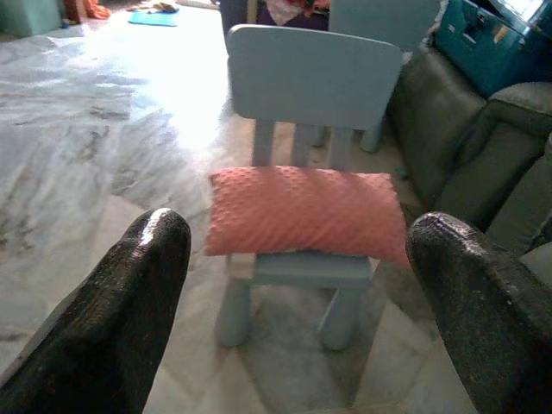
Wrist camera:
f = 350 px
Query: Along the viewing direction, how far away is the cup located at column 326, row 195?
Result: I can't spot any cup.
Query: Locate a salmon-pink pillow with one point.
Result: column 306, row 213
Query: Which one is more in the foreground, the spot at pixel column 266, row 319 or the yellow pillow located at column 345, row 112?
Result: I can't see the yellow pillow here.
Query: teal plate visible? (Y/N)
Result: N.
Query: Give me the range from the camera to the dark green sofa located at column 470, row 147.
Result: 1014 mm or so.
